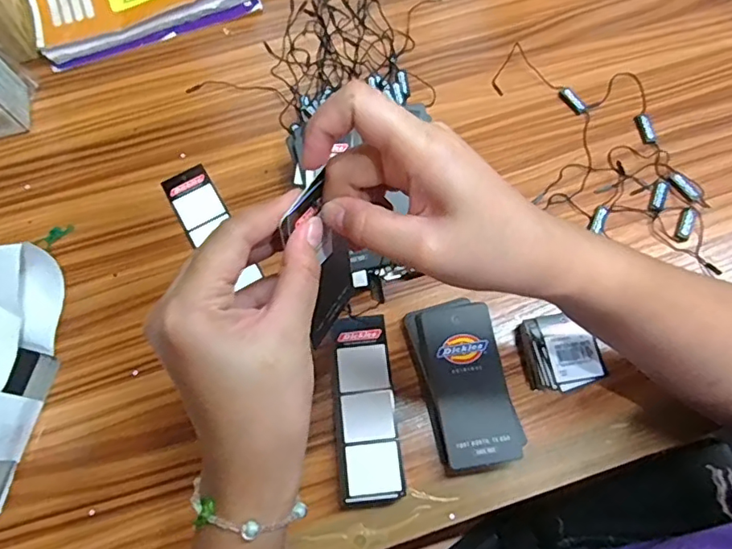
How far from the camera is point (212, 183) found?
1.496 ft

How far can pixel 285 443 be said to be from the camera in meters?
0.22

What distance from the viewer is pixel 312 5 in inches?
20.49

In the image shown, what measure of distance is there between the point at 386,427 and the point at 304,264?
0.17 meters

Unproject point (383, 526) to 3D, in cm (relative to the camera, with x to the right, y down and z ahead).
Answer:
(1.2, 16.9, 36.4)

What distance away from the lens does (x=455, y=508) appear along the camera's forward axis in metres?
0.37

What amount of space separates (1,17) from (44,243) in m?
0.20

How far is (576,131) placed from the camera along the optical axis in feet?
1.54

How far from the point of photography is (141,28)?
50.2 cm

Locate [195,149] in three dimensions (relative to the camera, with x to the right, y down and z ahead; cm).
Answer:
(-14.8, -10.8, 46.8)

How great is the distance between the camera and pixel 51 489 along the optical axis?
0.38 m

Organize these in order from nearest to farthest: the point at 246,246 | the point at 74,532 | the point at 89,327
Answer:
the point at 246,246 → the point at 74,532 → the point at 89,327

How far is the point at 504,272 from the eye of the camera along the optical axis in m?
0.23

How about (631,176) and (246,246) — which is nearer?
(246,246)

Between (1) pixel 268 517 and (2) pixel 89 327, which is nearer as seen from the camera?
(1) pixel 268 517

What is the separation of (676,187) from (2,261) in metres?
0.52

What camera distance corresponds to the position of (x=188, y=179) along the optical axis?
45.9cm

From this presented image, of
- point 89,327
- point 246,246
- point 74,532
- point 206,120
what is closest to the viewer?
point 246,246

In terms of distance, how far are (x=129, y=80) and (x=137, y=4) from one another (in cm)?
7.9

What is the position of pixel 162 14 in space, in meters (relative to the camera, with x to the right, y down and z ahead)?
(-0.189, -0.240, 0.502)

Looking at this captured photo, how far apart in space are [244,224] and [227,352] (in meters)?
0.05

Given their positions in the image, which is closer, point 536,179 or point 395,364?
point 395,364

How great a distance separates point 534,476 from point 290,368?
0.764 feet
